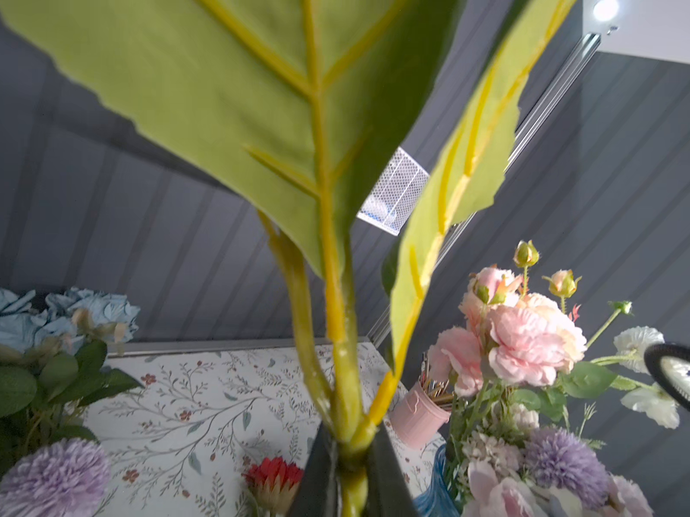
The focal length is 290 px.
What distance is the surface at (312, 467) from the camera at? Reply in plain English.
Relative to the camera, the surface at (312, 467) sits at a depth of 6.9 cm.
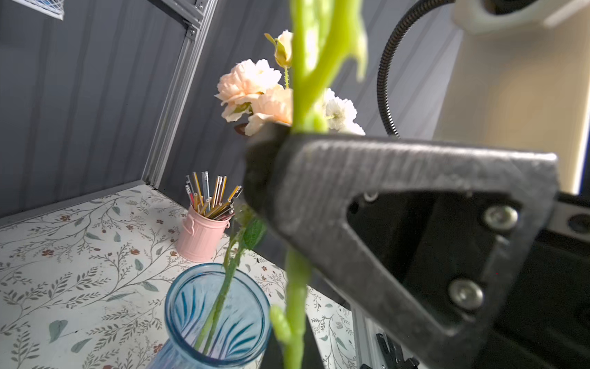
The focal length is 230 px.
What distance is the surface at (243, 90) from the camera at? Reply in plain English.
Relative to the camera, the surface at (243, 90) sits at a depth of 24.3 cm.
